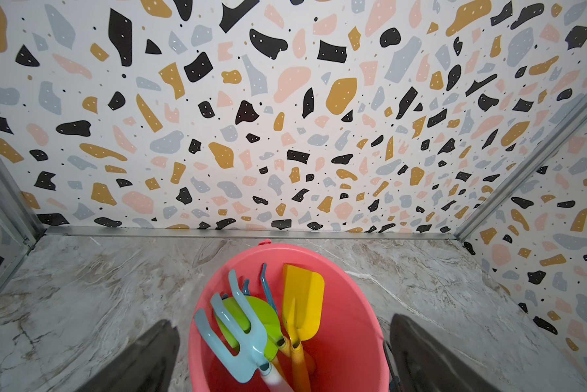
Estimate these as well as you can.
(1) For a straight-on approach to the bucket seen at [345, 350], what lateral and vertical repositioning does the gripper need first?
Solution: Right by 0.082 m and down by 0.207 m.
(2) Are the gripper fingertips closer than 0.1 m to the yellow shovel seen at [304, 283]?
Solution: No.
(3) Camera-to-bucket seen at [345, 350] range?
Solution: ~0.293 m.
